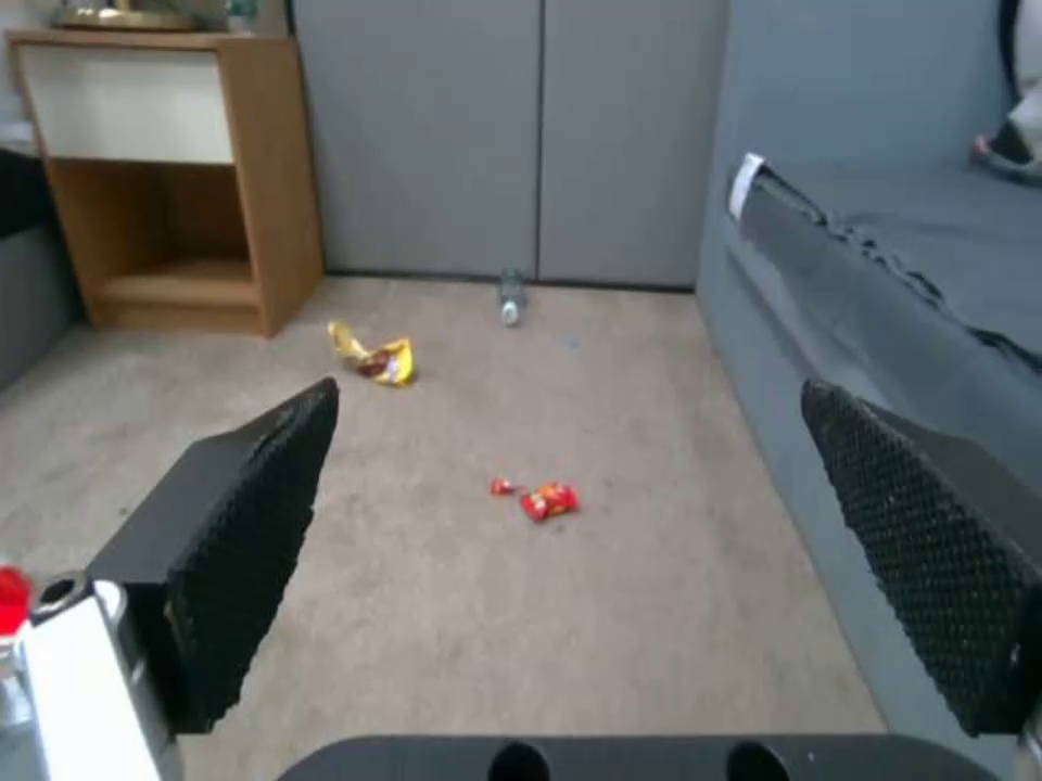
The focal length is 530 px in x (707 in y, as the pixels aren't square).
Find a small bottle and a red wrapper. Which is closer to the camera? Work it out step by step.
Small bottle: at (511, 283), depth ≈ 136.4 cm
Red wrapper: at (551, 500), depth ≈ 76.4 cm
Depths: 76.4 < 136.4
Closer: red wrapper
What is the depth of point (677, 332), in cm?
121.7
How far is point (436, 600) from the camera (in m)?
0.638
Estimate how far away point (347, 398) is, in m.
0.986
